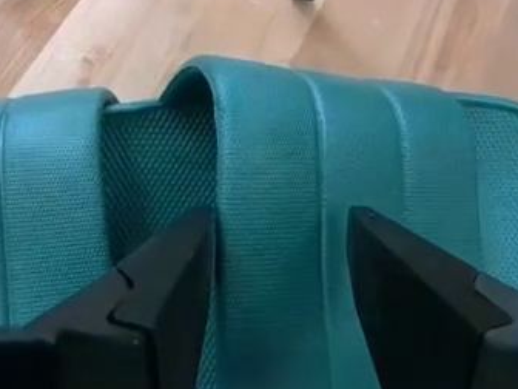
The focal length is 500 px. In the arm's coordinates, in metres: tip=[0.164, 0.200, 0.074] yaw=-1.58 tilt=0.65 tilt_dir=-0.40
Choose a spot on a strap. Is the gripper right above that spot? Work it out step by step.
Strap: pixel (278, 303)
Spot straight below the gripper: (289, 232)
Offset right in the picture ≈ -0.002 m
Offset up in the picture ≈ -0.015 m
Picture right, in the arm's axes = (cos(yaw), sin(yaw)) = (cos(-1.58), sin(-1.58)) = (-0.009, -1.000)
Picture up, in the arm's axes = (-sin(yaw), cos(yaw)) = (1.000, -0.009)
Move = offset right · picture right + offset up · picture up = -0.002 · (-0.009, -1.000) + (-0.015) · (1.000, -0.009) = (-0.015, 0.002) m
Goal = tip + move = (0.164, 0.200) + (-0.015, 0.002) = (0.149, 0.202) m
Distance to move = √((-0.015)² + 0.002²) = 0.015 m
Lined up (within 0.02 m)? 0.015 < 0.02, so yes
